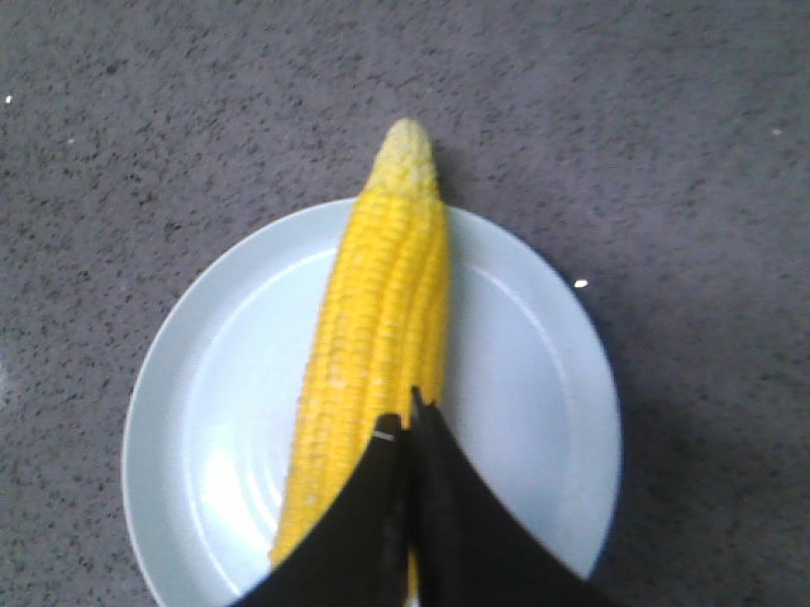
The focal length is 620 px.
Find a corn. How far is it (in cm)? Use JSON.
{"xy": [377, 347], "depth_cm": 20.7}
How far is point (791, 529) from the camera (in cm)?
21.8
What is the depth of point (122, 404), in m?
0.267
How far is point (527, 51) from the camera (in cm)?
28.2
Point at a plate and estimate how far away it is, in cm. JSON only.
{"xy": [529, 395], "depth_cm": 23.7}
